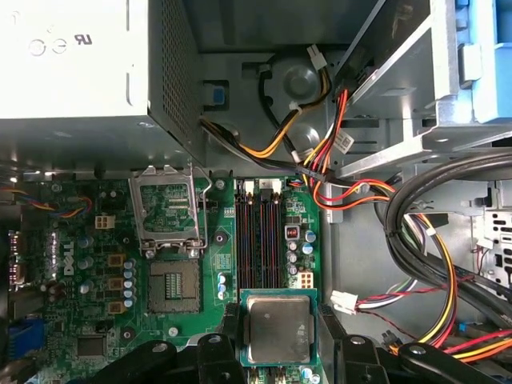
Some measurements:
Operator: Where, right or left, would the green motherboard at (97, 265) be in a top-bottom flipped copy of the picture?
Robot: left
Operator: In standard image coordinates, is the x value of the open cpu socket greater than half the image width?
Robot: no
Operator: If this photo were rotated 180 degrees, would the green motherboard at (97, 265) end up left of centre?
Robot: no
Operator: Should a rope on the open cpu socket be pulled rightwards to centre it in the frame?
Robot: yes
